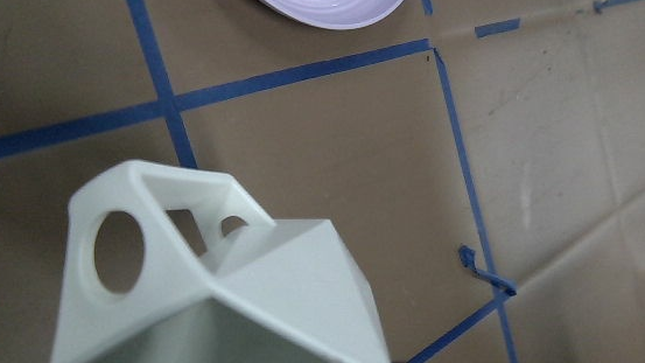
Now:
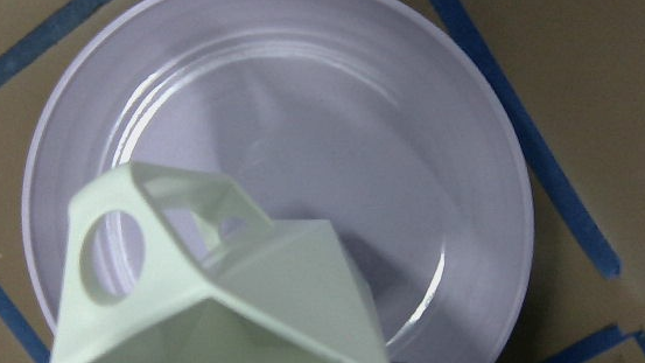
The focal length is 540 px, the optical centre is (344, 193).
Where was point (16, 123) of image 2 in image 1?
out of view
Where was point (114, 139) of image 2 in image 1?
out of view
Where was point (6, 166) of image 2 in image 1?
out of view
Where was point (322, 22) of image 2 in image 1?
out of view
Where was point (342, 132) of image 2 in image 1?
out of view
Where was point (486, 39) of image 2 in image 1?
out of view
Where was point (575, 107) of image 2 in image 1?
out of view
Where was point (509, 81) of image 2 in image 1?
out of view
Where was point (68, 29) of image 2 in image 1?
out of view
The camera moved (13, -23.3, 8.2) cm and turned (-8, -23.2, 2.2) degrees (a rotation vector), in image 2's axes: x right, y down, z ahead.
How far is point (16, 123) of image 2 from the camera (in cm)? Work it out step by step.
Same point in image 1: out of view, so can't triangulate
Estimated depth: about 23.6 cm
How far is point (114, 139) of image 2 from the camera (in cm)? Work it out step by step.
Same point in image 1: out of view, so can't triangulate
Estimated depth: about 22.8 cm
